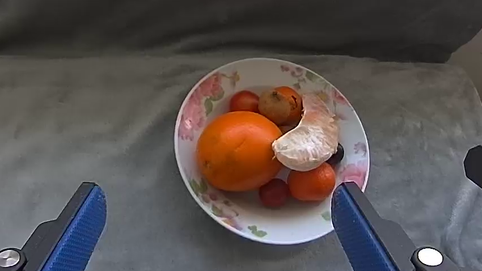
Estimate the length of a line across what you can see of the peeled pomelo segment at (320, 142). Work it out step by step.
Physical span ≈ 3.8 cm
Endpoints: (295, 127), (335, 152)
Span in pixels = √((335 - 295)² + (152 - 127)²) = 47 px
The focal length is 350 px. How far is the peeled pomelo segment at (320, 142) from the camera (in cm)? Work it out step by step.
Depth = focal length × physical span / span in pixels = 350 × 3.8 / 47 = 28.3 cm
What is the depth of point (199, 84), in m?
0.318
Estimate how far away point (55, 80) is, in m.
0.327
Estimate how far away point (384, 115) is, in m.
0.371
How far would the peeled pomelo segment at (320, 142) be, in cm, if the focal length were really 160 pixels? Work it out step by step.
Depth = focal length × physical span / span in pixels = 160 × 3.8 / 47 = 12.9 cm
